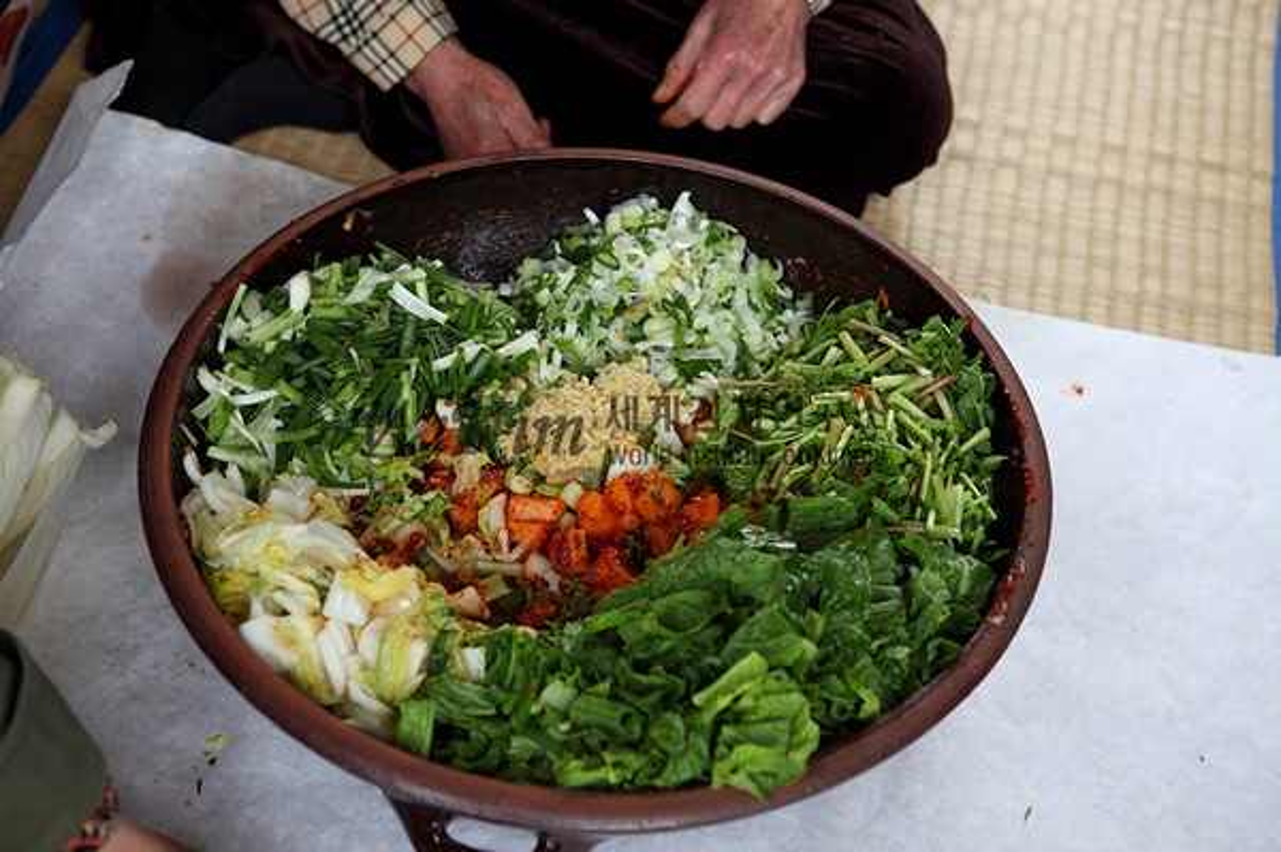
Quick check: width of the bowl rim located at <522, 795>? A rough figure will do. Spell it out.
fifty-four centimetres

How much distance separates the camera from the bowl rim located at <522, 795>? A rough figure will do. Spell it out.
one hundred eighteen centimetres

